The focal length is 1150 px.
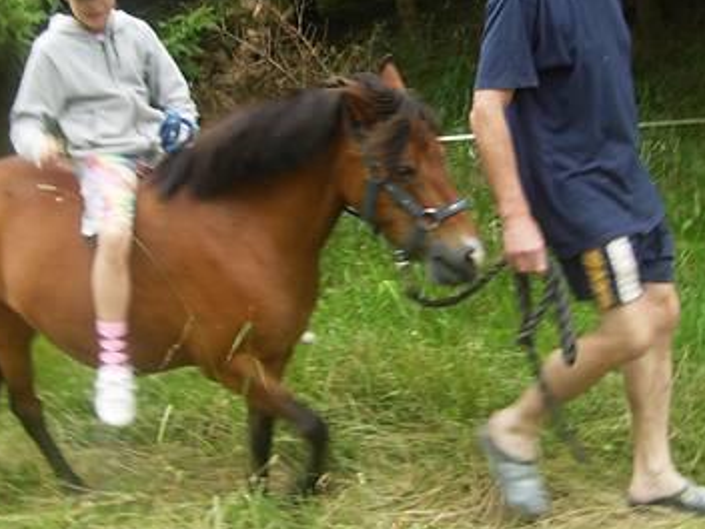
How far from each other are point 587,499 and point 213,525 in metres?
1.37

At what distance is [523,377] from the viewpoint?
5241mm

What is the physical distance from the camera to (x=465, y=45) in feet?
32.5

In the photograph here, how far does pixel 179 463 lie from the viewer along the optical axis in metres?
4.87

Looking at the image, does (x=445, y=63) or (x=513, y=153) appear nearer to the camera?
(x=513, y=153)

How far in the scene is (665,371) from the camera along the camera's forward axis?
4.15 metres

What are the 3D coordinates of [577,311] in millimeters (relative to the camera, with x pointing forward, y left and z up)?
(5941, -1145, -235)

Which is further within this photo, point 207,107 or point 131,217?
point 207,107

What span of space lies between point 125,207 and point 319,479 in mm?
1192

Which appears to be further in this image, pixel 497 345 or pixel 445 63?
pixel 445 63

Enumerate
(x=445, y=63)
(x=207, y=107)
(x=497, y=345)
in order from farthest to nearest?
(x=445, y=63) > (x=207, y=107) > (x=497, y=345)

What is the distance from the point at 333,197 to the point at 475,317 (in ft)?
6.94

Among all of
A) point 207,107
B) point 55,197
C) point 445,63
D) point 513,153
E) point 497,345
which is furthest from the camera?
point 445,63

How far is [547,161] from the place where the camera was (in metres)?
3.79

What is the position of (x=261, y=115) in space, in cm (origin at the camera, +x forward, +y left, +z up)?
(409, 33, 53)

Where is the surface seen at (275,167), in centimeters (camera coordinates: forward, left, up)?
(406, 27, 34)

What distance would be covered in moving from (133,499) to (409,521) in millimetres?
1055

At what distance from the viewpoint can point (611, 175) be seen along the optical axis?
3.80m

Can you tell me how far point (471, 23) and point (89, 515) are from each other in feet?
24.5

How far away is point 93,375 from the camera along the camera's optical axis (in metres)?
5.67

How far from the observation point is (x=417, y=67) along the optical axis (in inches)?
382

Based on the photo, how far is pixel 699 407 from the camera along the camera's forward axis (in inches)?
190

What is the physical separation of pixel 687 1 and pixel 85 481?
7130mm
